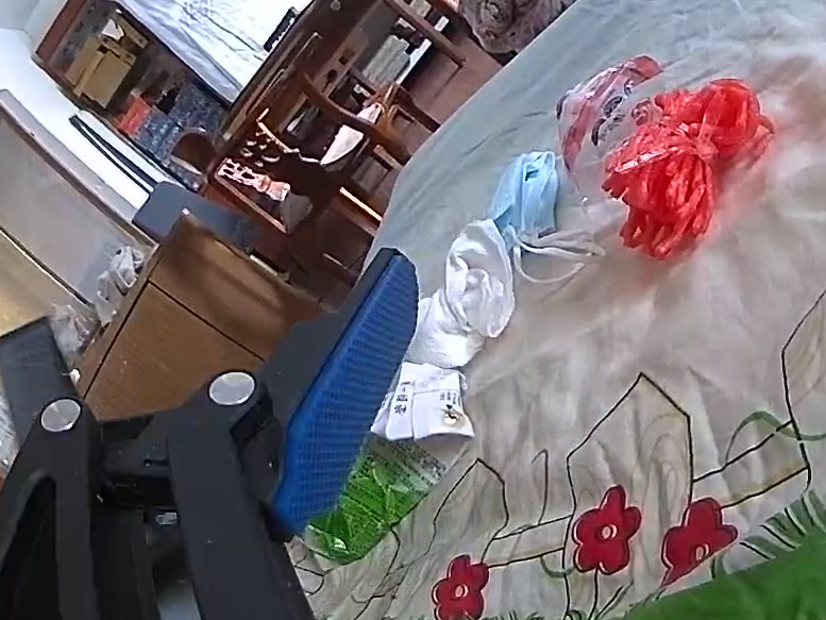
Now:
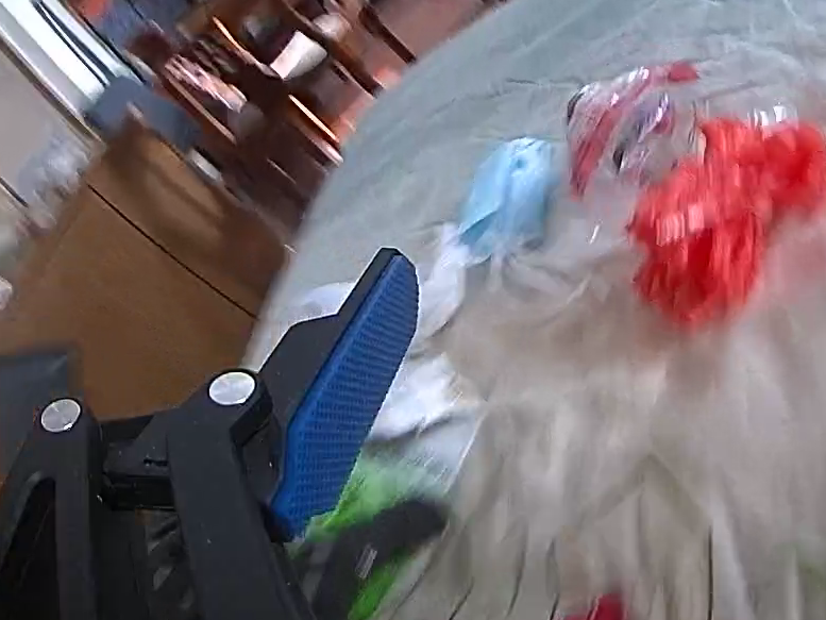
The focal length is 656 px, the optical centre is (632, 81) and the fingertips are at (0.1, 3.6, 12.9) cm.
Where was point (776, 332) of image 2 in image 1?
[730, 248]
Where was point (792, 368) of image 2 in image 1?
[744, 274]
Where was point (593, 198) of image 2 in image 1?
[584, 179]
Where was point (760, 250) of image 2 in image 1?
[712, 188]
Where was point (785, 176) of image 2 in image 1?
[719, 122]
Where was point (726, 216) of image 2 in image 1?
[676, 162]
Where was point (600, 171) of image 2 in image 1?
[586, 154]
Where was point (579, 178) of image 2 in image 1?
[569, 160]
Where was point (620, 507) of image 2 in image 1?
[620, 418]
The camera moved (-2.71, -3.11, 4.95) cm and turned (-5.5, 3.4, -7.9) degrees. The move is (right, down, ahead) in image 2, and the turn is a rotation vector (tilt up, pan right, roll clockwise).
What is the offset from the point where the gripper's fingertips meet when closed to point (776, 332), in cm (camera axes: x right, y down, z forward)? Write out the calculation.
In image 1: (730, 248)
Lens distortion: too large to triangulate
Depth ≈ 17.3 cm
Right of the camera ≈ 4.1 cm
Down from the camera ≈ 7.1 cm
Offset = (right, down, depth) - fingertips = (4.1, 7.1, 17.3) - (0.1, 3.6, 12.9) = (4.0, 3.5, 4.4) cm
Between the fingers? no
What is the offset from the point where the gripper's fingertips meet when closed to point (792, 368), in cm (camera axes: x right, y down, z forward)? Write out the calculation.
In image 1: (744, 274)
Lens distortion: too large to triangulate
Depth ≈ 16.2 cm
Right of the camera ≈ 4.4 cm
Down from the camera ≈ 7.8 cm
Offset = (right, down, depth) - fingertips = (4.4, 7.8, 16.2) - (0.1, 3.6, 12.9) = (4.3, 4.2, 3.3) cm
Between the fingers? no
